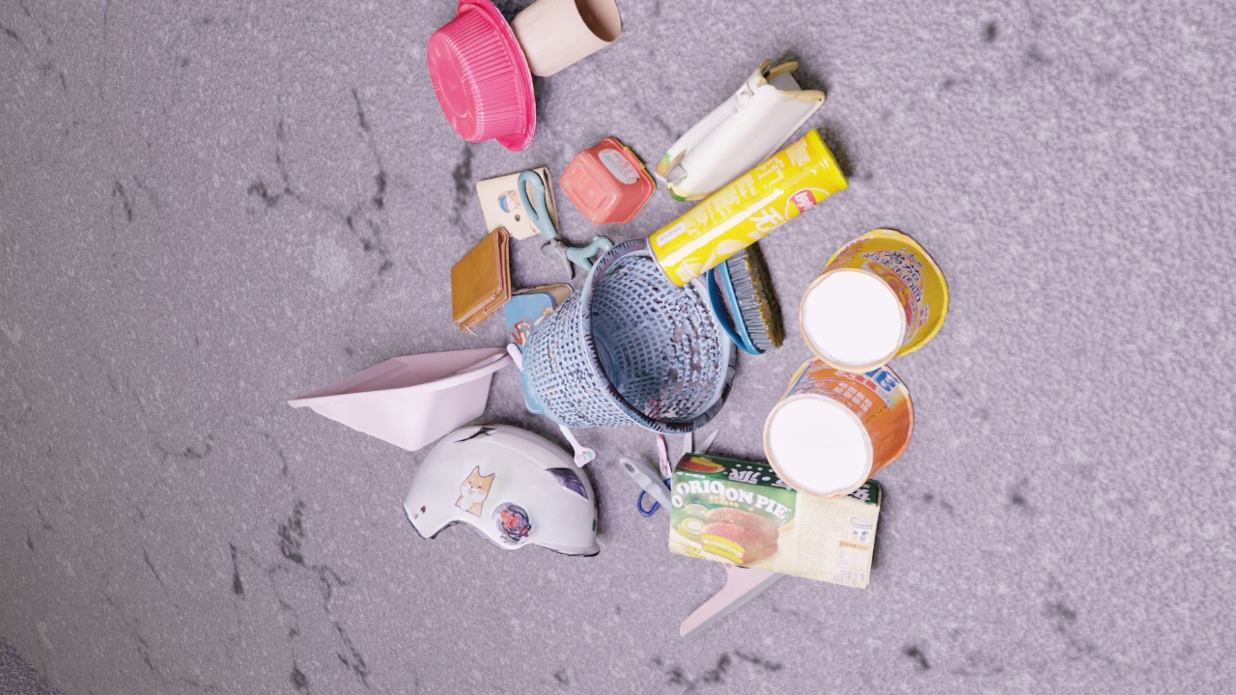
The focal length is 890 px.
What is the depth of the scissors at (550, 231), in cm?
110.1
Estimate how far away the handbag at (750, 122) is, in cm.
90.7
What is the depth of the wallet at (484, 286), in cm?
120.5
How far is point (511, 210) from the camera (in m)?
1.163
